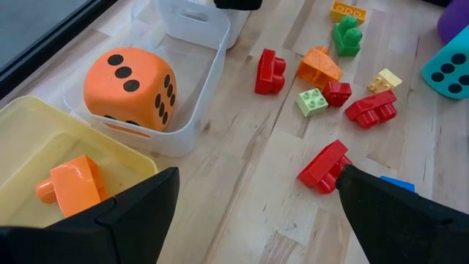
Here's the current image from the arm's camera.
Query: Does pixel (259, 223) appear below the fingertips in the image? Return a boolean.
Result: True.
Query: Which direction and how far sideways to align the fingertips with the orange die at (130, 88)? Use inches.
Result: Close to 4.8 inches left.
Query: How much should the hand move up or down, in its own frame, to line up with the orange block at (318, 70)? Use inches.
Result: It's 0.9 inches up in the gripper's frame.
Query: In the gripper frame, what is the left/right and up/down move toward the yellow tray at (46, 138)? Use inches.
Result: You'd move 10.1 inches left and 2.1 inches down.
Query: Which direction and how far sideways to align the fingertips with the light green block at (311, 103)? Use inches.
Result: Close to 3.8 inches right.
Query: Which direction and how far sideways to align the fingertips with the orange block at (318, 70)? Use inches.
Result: Close to 4.4 inches right.
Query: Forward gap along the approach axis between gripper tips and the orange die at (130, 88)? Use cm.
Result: Roughly 15.3 centimeters ahead of the tips.
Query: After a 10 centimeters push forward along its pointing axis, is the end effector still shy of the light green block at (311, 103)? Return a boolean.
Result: True
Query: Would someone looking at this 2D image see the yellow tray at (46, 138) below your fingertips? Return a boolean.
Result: False.
